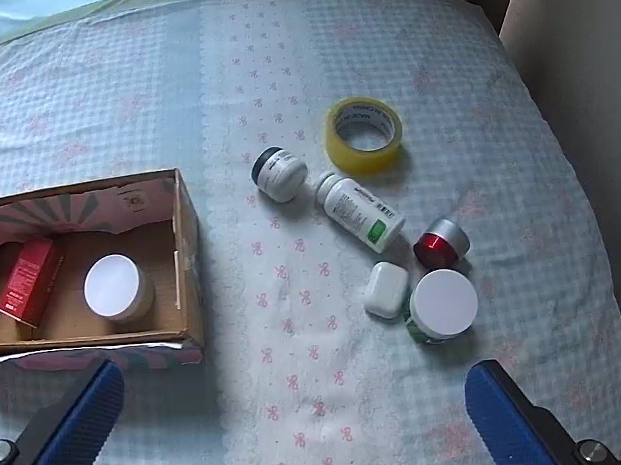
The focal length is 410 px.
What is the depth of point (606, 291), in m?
0.423
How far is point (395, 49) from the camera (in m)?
0.573
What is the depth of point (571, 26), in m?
0.546
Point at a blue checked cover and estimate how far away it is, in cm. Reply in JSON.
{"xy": [279, 458], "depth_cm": 36.7}
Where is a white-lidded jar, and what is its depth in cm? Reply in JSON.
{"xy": [114, 290], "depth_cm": 39.5}
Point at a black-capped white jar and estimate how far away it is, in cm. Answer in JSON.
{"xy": [280, 172], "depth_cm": 43.9}
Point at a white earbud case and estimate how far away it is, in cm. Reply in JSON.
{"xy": [385, 290], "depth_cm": 42.2}
